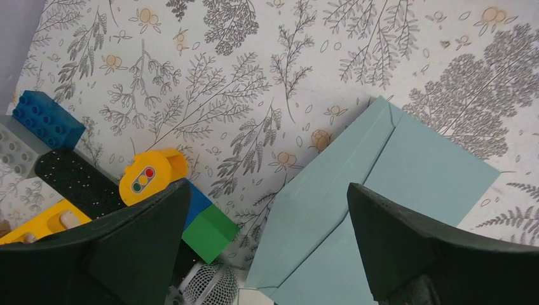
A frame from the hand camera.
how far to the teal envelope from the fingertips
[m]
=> The gap is 0.142 metres.
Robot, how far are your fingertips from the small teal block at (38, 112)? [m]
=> About 0.273 metres straight-line.
